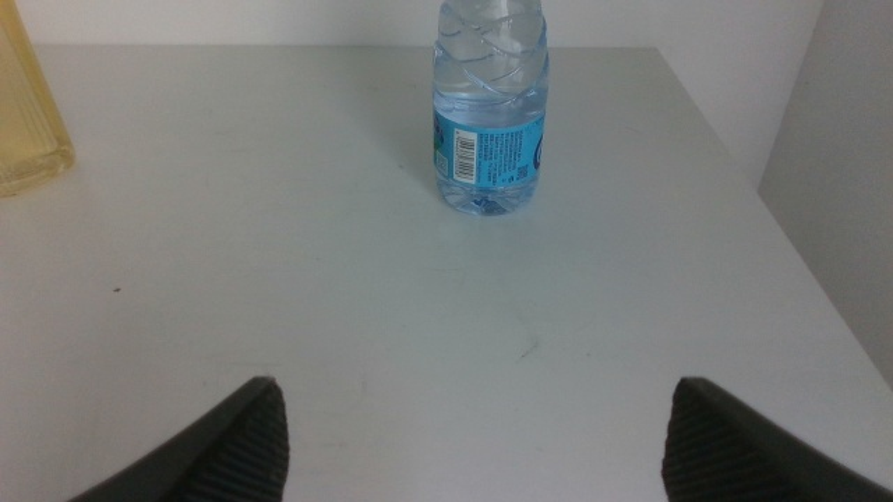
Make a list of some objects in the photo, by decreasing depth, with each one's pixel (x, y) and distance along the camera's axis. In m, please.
1. yellow translucent plastic container: [35, 144]; 0.405 m
2. clear plastic water bottle: [490, 91]; 0.329 m

